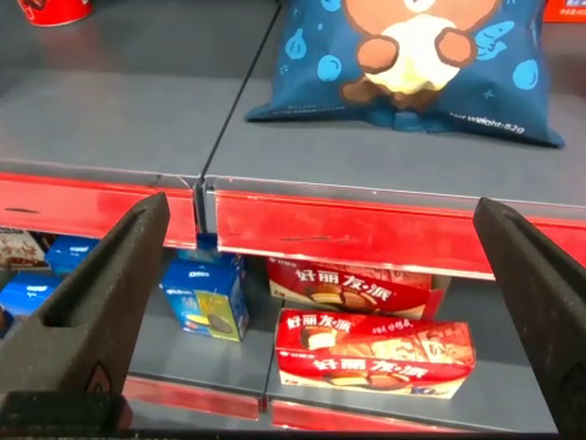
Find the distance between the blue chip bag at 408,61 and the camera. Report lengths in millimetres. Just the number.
250
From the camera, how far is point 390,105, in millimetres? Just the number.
267
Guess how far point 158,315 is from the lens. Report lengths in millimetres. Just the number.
608
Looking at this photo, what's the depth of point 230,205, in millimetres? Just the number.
247
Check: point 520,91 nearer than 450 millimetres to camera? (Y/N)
Y
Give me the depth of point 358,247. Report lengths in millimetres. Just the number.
248
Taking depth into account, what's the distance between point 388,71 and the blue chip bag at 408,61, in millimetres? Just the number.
13
